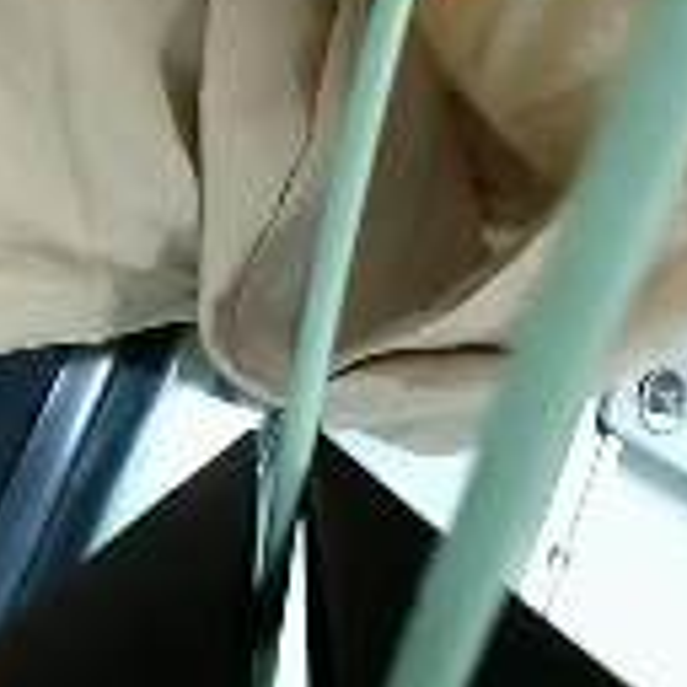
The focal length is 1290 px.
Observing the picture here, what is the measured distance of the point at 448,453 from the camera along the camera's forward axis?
14.41 inches

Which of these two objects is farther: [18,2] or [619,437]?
[619,437]

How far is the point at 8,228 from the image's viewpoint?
28.4cm

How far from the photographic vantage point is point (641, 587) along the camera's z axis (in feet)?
1.37

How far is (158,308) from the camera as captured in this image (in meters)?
0.31

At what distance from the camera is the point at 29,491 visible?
0.31 metres

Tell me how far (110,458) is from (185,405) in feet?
0.08

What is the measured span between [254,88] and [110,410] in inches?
3.45

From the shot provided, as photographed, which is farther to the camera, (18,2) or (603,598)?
(603,598)

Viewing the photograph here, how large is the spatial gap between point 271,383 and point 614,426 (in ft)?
0.42

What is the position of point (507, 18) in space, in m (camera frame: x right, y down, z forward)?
(0.044, -0.087, 0.344)

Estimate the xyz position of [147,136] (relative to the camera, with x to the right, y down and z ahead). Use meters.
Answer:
(-0.046, -0.048, 0.297)

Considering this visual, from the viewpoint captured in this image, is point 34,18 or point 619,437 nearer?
point 34,18

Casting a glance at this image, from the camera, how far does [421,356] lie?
1.097 feet

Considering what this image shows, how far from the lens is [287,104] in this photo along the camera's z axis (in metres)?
0.32

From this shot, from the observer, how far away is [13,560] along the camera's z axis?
30.6cm

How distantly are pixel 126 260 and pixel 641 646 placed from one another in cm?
21.9

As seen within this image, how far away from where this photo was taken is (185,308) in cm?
32.0

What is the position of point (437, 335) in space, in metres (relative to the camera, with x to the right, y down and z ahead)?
(0.023, -0.002, 0.325)

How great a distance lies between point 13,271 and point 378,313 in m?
0.10

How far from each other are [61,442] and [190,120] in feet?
0.28
